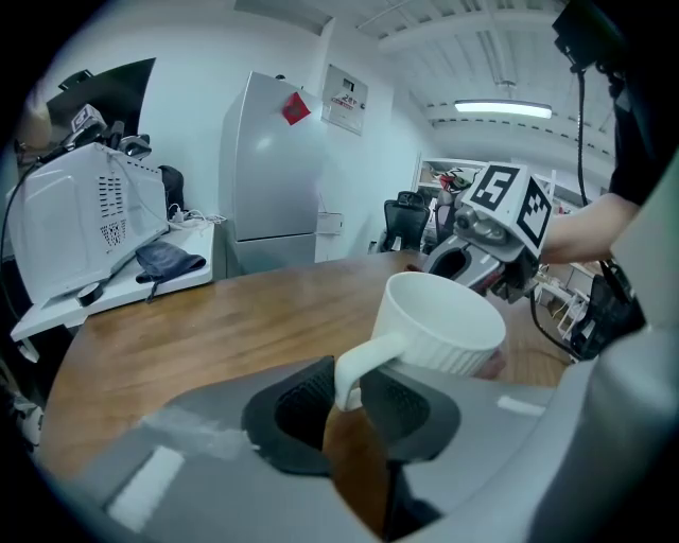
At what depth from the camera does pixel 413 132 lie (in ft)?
5.481

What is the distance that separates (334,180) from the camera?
1306 mm

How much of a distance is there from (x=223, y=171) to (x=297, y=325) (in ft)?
3.462

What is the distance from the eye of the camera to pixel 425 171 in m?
2.069

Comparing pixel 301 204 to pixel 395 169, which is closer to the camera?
pixel 301 204

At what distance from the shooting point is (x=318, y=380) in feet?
0.263

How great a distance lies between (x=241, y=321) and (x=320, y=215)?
1.308 metres

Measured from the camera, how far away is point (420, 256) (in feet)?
2.019

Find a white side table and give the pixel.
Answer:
[63, 303]

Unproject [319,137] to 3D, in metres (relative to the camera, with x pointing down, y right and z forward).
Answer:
(-0.790, -0.128, 0.753)

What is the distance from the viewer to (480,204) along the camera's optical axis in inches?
5.15

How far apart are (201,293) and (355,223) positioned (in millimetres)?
1619

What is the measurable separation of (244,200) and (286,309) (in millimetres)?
707

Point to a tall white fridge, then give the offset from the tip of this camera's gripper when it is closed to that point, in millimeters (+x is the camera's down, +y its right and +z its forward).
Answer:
[272,170], offset (-574, -356, 570)

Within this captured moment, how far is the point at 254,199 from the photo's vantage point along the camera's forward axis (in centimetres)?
68.8

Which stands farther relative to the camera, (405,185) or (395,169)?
(405,185)

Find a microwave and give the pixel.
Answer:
(80, 224)

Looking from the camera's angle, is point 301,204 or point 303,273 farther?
point 301,204

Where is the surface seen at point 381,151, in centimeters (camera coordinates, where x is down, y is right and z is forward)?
(-135.8, 43.1, 148.3)

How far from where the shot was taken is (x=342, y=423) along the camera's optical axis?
100 mm
